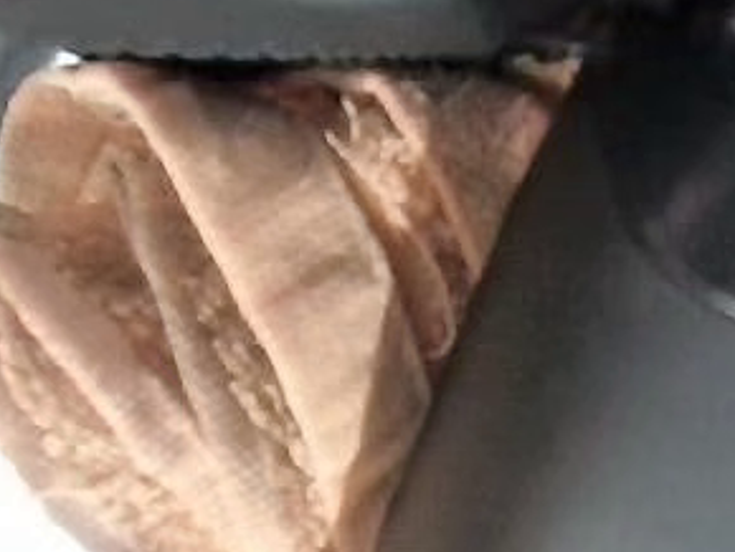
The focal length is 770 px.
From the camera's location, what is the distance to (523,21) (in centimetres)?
6.2

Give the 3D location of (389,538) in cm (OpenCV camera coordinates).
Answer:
(0.2, 2.5, 7.1)

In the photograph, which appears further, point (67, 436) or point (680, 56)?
point (67, 436)

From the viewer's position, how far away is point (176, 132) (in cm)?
7.9

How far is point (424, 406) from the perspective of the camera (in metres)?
0.08

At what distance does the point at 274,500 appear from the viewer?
81 mm

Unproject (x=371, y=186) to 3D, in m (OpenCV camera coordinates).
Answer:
(0.000, -0.009, 0.077)

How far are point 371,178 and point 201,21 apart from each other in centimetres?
2.2

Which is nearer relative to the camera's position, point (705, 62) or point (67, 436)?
point (705, 62)

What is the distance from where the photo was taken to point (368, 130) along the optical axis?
0.08m

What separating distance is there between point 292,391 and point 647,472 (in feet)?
0.12

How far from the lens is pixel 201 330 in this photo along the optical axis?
8.4 centimetres

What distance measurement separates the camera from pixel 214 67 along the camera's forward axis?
0.08 m

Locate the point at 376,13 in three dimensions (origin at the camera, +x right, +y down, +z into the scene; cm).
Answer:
(0.1, -2.1, 6.1)

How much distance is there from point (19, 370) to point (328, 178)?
0.05 meters

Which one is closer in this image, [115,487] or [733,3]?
[733,3]

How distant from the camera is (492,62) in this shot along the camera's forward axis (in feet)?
0.25

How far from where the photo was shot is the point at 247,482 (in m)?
0.08

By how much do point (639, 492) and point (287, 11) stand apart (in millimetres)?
46
